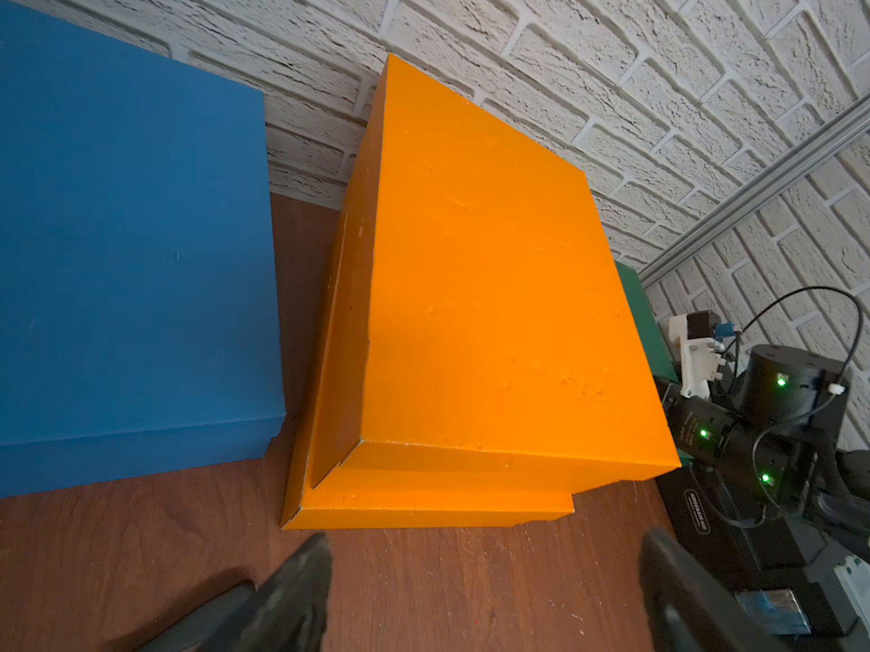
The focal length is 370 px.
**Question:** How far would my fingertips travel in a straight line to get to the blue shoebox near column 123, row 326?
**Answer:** I'd put it at 0.28 metres.

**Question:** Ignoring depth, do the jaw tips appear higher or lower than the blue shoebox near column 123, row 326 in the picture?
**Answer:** The jaw tips are lower in the picture.

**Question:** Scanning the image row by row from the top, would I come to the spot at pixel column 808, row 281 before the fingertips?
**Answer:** Yes.

